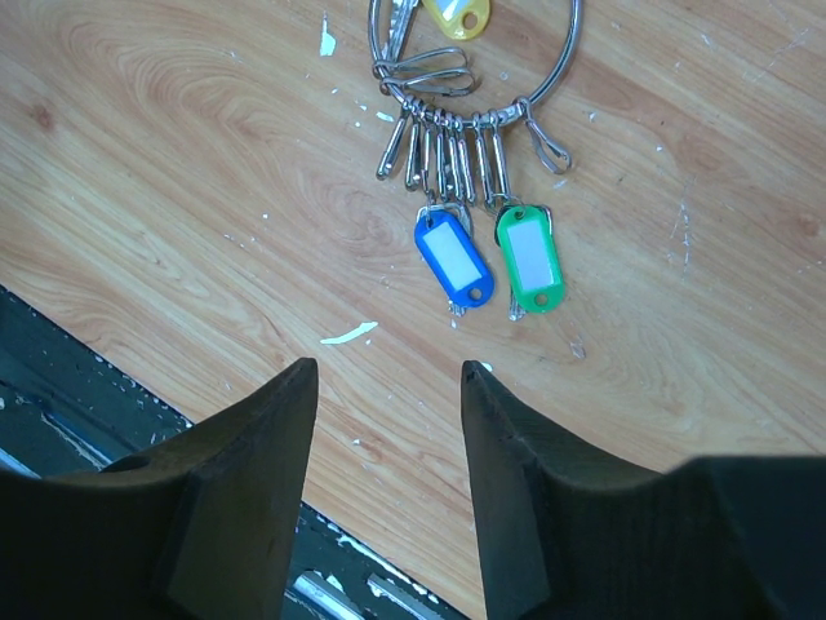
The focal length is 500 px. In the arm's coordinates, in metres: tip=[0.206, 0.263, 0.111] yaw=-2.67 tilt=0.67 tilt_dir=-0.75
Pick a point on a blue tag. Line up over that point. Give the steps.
Blue tag: at (443, 242)
Going straight down, the gripper lands at: (447, 299)
Offset right in the image ≈ -0.002 m
Offset up in the image ≈ 0.028 m
Image right, in the arm's axes = (cos(yaw), sin(yaw)) = (cos(-2.67), sin(-2.67)) = (-0.891, -0.454)
Image up, in the arm's axes = (-sin(yaw), cos(yaw)) = (0.454, -0.891)
Move = offset right * image right + offset up * image up = -0.002 * (-0.891, -0.454) + 0.028 * (0.454, -0.891) = (0.014, -0.024) m
New position = tip + move = (0.206, 0.263) + (0.014, -0.024) = (0.220, 0.239) m
Length of the move = sqrt(0.014^2 + (-0.024)^2) = 0.028 m
Already lined up (within 0.02 m)? 0.028 >= 0.02, so no
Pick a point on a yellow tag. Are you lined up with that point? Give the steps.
Yellow tag: at (460, 18)
Going straight down, the gripper lands at: (447, 299)
Offset right in the image ≈ 0.003 m
Offset up in the image ≈ 0.121 m
Image right, in the arm's axes = (cos(yaw), sin(yaw)) = (cos(-2.67), sin(-2.67)) = (-0.891, -0.454)
Image up, in the arm's axes = (-sin(yaw), cos(yaw)) = (0.454, -0.891)
Move = offset right * image right + offset up * image up = 0.003 * (-0.891, -0.454) + 0.121 * (0.454, -0.891) = (0.052, -0.109) m
New position = tip + move = (0.206, 0.263) + (0.052, -0.109) = (0.258, 0.154) m
Length of the move = sqrt(0.052^2 + (-0.109)^2) = 0.121 m
Lined up (within 0.02 m)? 0.121 >= 0.02, so no
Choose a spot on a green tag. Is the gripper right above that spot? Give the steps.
Green tag: at (523, 226)
Going straight down, the gripper lands at: (447, 299)
Offset right in the image ≈ 0.033 m
Offset up in the image ≈ 0.036 m
Image right, in the arm's axes = (cos(yaw), sin(yaw)) = (cos(-2.67), sin(-2.67)) = (-0.891, -0.454)
Image up, in the arm's axes = (-sin(yaw), cos(yaw)) = (0.454, -0.891)
Move = offset right * image right + offset up * image up = 0.033 * (-0.891, -0.454) + 0.036 * (0.454, -0.891) = (-0.013, -0.047) m
New position = tip + move = (0.206, 0.263) + (-0.013, -0.047) = (0.193, 0.216) m
Length of the move = sqrt((-0.013)^2 + (-0.047)^2) = 0.049 m
Lined up (within 0.02 m)? 0.049 >= 0.02, so no
